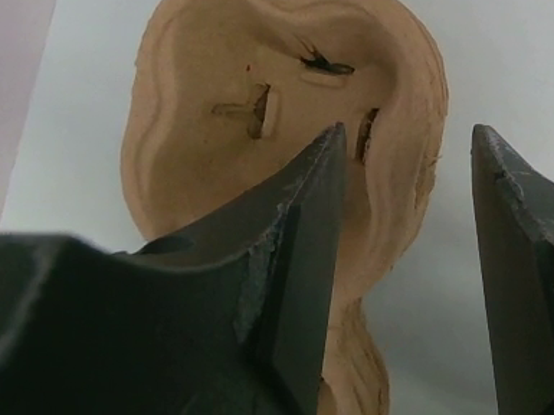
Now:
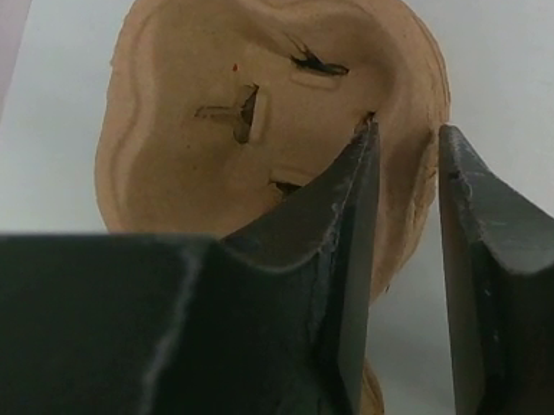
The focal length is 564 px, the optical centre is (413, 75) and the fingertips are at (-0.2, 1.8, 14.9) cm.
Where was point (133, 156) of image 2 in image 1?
[155, 150]
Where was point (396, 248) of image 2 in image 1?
[399, 231]
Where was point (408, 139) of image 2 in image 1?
[410, 131]
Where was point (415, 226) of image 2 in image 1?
[416, 212]
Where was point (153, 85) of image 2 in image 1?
[173, 84]
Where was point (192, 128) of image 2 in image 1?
[208, 125]
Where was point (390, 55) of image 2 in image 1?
[392, 54]
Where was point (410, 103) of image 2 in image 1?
[411, 98]
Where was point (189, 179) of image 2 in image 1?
[206, 172]
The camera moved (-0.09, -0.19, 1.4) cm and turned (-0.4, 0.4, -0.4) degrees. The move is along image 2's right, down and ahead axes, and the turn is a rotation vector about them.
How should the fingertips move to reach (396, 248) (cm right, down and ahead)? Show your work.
Match in image 1: (399, 231)
Lens distortion: small
With the camera's turn undone = (399, 231) rotated by (0.4, -0.4, 0.4) degrees = (394, 227)
Shift in y = 227 - 248 = -21 px
Pixels from centre = 227 - 75 = 152 px
Depth = (focal length * move down - pixels from centre * move ahead) / shift = (564 * (-0.19) - 152 * 1.4) / (-21) = (-107.16 - 212.8) / (-21) = -319.96 / (-21) = 15.2 cm
Right of the camera = (x - centre x) * depth / focal length = (396 - 413) * 15.2 / 564 = -0.5 cm
Down from the camera = (y - centre y) * depth / focal length = (248 - 75) * 15.2 / 564 = 4.7 cm
Offset = (right, down, depth) - fingertips = (-0.5, 4.7, 15.2) - (-0.2, 1.8, 14.9) = (-0.3, 2.9, 0.3) cm
Between the fingers? no
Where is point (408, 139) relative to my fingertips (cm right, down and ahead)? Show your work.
Match in image 1: (410, 131)
Lens distortion: small
With the camera's turn undone = (410, 131) rotated by (0.4, -0.4, 0.4) degrees = (406, 127)
Shift in y = 127 - 139 = -12 px
Pixels from centre = 127 - 75 = 52 px
Depth = (focal length * move down - pixels from centre * move ahead) / shift = (564 * (-0.19) - 52 * 1.4) / (-12) = (-107.16 - 72.8) / (-12) = -179.96 / (-12) = 15.0 cm
Right of the camera = (x - centre x) * depth / focal length = (408 - 413) * 15.0 / 564 = -0.1 cm
Down from the camera = (y - centre y) * depth / focal length = (139 - 75) * 15.0 / 564 = 1.7 cm
Offset = (right, down, depth) - fingertips = (-0.1, 1.7, 15.0) - (-0.2, 1.8, 14.9) = (0.1, -0.1, 0.1) cm
Between the fingers? yes
